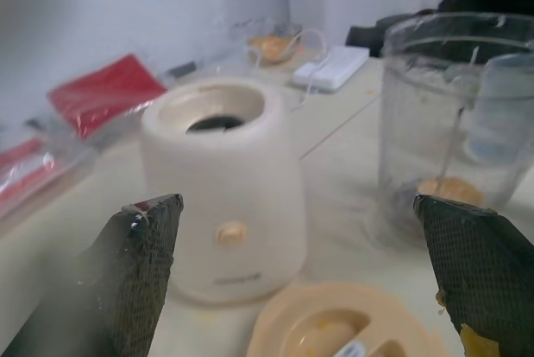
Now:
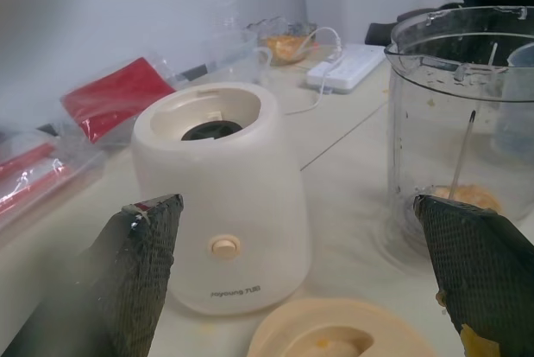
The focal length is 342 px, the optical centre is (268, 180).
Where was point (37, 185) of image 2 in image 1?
[27, 180]
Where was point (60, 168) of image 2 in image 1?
[51, 164]
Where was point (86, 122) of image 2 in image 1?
[77, 117]
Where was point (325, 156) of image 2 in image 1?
[315, 153]
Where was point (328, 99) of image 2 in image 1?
[314, 98]
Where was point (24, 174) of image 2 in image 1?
[13, 169]
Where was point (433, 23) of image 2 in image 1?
[421, 27]
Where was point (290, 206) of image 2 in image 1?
[291, 196]
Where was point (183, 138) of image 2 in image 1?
[188, 130]
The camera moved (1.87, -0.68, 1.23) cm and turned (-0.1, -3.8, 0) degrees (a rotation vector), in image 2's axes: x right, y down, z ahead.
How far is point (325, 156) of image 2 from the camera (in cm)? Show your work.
Match in image 1: (315, 153)
Lens distortion: small
With the camera's turn undone = (315, 153) rotated by (0.1, 3.8, 0) degrees = (338, 152)
Shift in x = 338 - 325 = 13 px
Pixels from centre = 338 - 268 = 70 px
Depth = (focal length * move right - pixels from centre * move ahead) / shift = (342 * 1.87 - 70 * 1.23) / 13 = (639.54 - 86.1) / 13 = 553.44 / 13 = 42.6 cm
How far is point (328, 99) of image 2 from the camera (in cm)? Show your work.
Match in image 1: (314, 98)
Lens distortion: small
With the camera's turn undone = (314, 98) rotated by (0.1, 3.8, 0) degrees = (337, 96)
Shift in x = 337 - 328 = 9 px, too small to triangulate
Estimated depth ~ 56.6 cm
